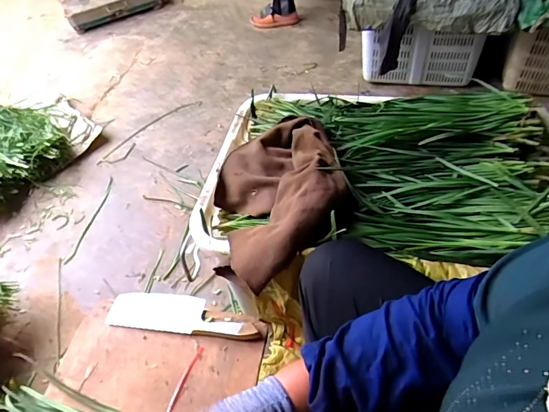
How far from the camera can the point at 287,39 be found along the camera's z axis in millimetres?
1961

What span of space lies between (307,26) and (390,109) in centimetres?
136.2

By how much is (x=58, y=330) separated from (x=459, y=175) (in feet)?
3.337

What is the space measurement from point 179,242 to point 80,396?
585 mm

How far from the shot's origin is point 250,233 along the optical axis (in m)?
0.713

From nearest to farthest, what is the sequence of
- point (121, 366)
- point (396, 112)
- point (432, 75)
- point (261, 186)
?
point (121, 366) < point (261, 186) < point (396, 112) < point (432, 75)

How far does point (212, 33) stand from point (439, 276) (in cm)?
182.2

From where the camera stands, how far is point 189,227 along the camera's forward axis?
2.477 feet

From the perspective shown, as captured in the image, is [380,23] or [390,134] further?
[380,23]

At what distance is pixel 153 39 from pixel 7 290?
146.1 centimetres

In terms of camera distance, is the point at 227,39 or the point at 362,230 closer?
the point at 362,230

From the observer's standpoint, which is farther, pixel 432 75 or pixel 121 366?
pixel 432 75

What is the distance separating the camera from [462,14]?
130.2 cm

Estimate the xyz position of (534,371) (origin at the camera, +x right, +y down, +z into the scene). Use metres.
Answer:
(0.164, 0.105, 0.260)

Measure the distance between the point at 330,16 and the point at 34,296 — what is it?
72.75 inches

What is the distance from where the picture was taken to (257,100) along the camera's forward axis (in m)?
0.996

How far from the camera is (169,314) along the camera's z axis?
743 millimetres

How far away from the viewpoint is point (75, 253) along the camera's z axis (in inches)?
48.18

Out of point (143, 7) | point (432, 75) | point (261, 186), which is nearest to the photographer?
point (261, 186)

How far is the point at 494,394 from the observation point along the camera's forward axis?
279 mm

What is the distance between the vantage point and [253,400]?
42.7 cm

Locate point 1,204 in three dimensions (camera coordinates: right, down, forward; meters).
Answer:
(-0.878, -0.006, 1.324)

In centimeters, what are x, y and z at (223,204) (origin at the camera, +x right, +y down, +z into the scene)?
(-10.2, -0.3, 83.1)
